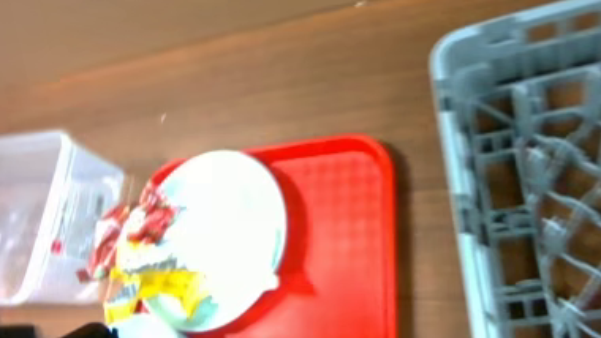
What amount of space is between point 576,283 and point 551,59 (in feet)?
0.612

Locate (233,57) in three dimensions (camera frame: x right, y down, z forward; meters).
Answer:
(-0.081, -0.138, 0.644)

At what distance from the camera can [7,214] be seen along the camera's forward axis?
73.2 cm

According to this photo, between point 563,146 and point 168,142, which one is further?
point 168,142

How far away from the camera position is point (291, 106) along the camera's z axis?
1.886 feet

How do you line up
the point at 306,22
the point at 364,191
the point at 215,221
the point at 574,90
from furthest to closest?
the point at 306,22 → the point at 215,221 → the point at 364,191 → the point at 574,90

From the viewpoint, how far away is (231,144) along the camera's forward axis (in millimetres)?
596

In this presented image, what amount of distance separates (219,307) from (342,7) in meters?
0.355

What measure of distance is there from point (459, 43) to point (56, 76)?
628 millimetres

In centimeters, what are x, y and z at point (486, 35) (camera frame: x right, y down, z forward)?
(14.7, -10.6, 39.0)

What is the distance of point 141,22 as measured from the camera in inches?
25.85

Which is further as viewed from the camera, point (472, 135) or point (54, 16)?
point (54, 16)

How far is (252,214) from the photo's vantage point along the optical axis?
0.531 meters

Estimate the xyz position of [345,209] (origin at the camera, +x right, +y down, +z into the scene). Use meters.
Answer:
(0.045, 0.039, 0.497)

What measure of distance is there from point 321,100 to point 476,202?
22.0 centimetres

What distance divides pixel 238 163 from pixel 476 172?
248 millimetres

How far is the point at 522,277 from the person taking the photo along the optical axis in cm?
39.7

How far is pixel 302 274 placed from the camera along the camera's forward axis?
0.495m

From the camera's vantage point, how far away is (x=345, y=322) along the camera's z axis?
458mm

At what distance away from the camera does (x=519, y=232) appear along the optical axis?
1.326 feet

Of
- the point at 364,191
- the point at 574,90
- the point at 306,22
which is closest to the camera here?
the point at 574,90

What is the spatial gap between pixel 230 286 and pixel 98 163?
23.2 cm

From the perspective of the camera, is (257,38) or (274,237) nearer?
(274,237)
